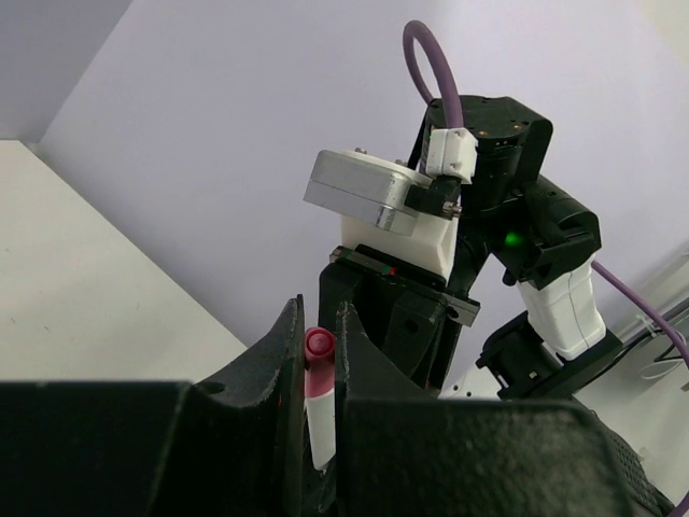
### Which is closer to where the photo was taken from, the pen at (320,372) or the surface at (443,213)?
the pen at (320,372)

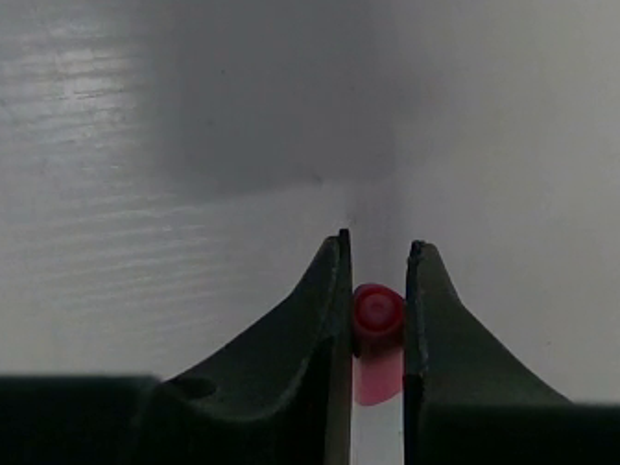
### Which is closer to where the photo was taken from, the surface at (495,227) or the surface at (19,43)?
the surface at (19,43)

